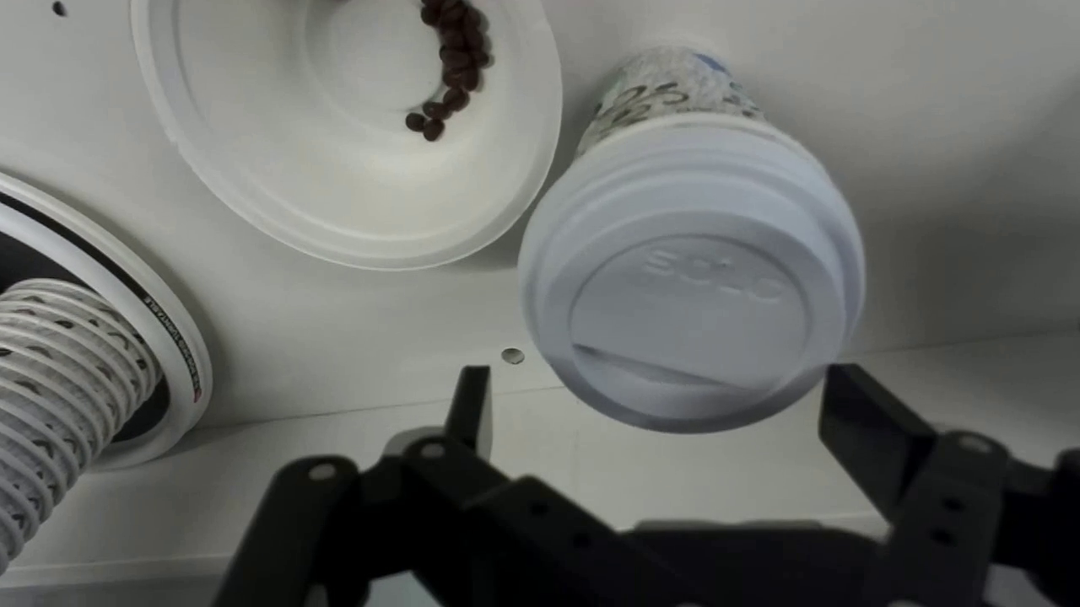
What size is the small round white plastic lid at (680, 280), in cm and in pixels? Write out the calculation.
Actual size ~ 8.2 cm
Edges: (521, 280), (863, 280)
Size in the image = 863 - 521 = 342 px
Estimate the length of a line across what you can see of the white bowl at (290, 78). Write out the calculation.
Actual size ~ 15.2 cm
Edges: (168, 134), (557, 134)
Size in the image = 557 - 168 = 389 px
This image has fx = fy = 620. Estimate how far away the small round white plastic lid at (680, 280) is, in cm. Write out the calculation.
Depth = focal length * actual size / size in the image = 620 * 8.2 / 342 = 14.9 cm
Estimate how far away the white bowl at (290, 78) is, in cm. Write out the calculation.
Depth = focal length * actual size / size in the image = 620 * 15.2 / 389 = 24.2 cm
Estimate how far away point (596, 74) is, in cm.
26.5
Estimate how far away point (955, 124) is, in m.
0.266
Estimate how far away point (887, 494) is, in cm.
13.1
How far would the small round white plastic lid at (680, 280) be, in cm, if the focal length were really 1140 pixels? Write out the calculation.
Depth = focal length * actual size / size in the image = 1140 * 8.2 / 342 = 27.3 cm
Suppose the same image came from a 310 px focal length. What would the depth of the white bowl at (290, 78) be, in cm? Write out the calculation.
Depth = focal length * actual size / size in the image = 310 * 15.2 / 389 = 12.1 cm
